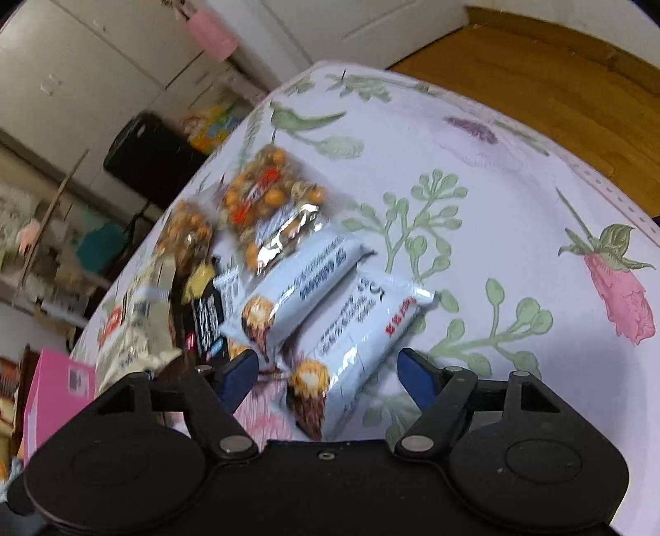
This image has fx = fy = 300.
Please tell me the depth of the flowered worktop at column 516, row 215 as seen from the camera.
15 centimeters
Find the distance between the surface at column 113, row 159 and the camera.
113 centimeters
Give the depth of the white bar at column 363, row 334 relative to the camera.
15 centimeters
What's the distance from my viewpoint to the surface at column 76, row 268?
111 centimeters
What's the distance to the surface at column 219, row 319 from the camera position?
23 centimeters
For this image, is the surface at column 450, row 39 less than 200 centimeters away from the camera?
yes
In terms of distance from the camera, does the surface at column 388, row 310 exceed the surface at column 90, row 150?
no
